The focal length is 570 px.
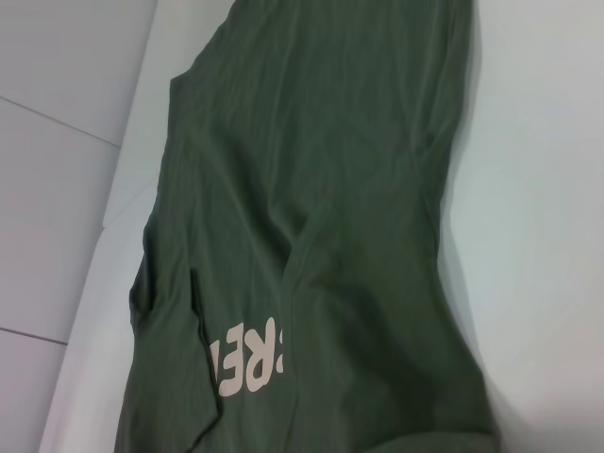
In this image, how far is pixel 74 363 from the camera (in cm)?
86.5

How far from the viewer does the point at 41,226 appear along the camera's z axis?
0.991 meters

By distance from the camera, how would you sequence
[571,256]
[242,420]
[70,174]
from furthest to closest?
1. [70,174]
2. [242,420]
3. [571,256]

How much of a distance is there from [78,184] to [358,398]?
900 mm

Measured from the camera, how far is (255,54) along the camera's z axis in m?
0.642

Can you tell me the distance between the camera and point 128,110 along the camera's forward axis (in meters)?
1.174

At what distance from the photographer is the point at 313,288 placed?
0.366 meters

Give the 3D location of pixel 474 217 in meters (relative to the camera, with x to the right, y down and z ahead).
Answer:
(0.086, -0.006, 0.296)

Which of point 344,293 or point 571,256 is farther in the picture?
point 344,293

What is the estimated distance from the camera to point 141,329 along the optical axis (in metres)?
0.616

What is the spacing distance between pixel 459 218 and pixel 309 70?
261 millimetres

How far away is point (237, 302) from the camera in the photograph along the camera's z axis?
473 millimetres

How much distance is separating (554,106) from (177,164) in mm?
545

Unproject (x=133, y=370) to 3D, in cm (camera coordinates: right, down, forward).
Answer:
(-17.9, 14.6, 59.3)

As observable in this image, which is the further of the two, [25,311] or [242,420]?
[25,311]

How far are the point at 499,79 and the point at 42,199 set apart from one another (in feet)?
2.941

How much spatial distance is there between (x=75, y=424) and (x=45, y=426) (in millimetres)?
164

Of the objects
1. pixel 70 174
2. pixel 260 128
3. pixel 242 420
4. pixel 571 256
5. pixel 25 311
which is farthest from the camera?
pixel 70 174

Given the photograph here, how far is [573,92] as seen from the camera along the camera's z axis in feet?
0.896

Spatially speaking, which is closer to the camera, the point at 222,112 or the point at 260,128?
the point at 260,128

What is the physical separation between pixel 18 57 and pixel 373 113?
0.925m

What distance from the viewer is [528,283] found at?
25.7 cm

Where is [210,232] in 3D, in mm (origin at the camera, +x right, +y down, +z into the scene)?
(-96, 4, 571)
